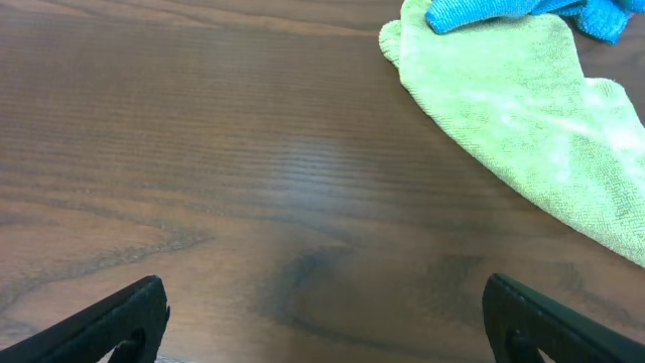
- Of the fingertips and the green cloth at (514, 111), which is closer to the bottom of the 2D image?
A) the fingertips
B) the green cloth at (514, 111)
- A
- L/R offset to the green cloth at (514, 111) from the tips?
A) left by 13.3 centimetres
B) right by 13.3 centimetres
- B
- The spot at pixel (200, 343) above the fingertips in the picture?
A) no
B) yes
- A
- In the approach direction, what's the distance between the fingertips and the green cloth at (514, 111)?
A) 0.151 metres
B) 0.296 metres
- A
